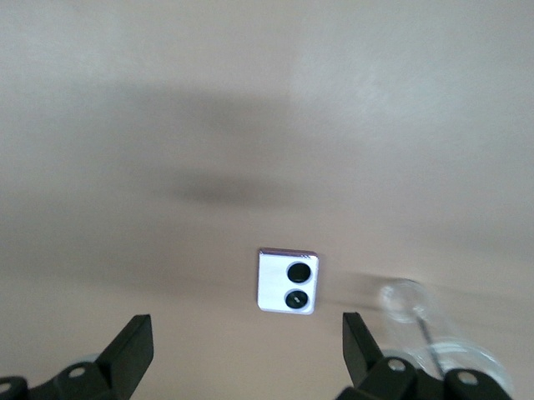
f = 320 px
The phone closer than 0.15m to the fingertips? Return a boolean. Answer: False
